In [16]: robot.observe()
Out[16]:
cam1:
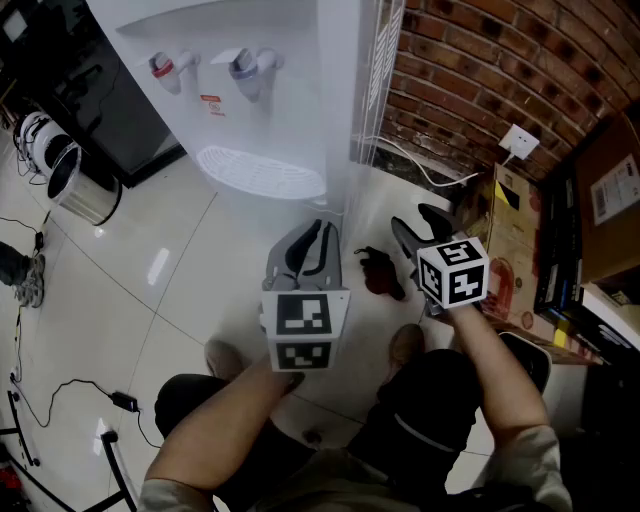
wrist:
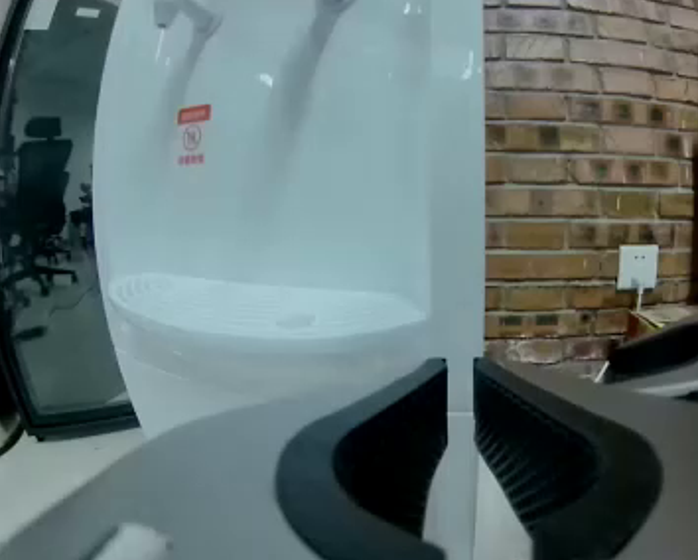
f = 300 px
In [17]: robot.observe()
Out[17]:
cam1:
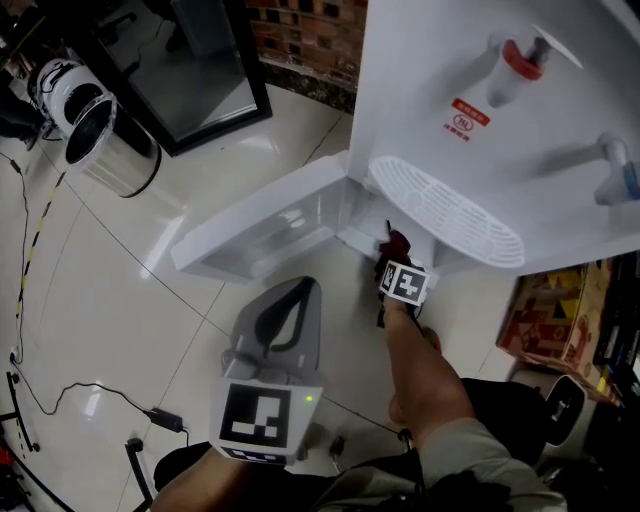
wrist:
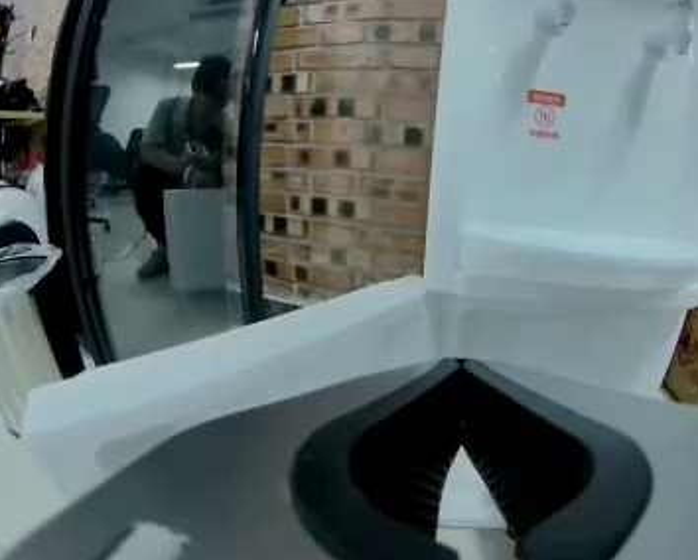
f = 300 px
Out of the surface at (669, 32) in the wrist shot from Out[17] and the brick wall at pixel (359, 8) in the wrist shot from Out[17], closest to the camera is the surface at (669, 32) in the wrist shot from Out[17].
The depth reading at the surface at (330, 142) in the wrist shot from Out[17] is 68 centimetres.
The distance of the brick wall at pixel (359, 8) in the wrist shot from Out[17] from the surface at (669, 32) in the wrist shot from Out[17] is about 67 centimetres.
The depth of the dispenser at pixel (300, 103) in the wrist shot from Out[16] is 17 centimetres.
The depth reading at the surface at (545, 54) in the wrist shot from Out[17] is 16 centimetres.
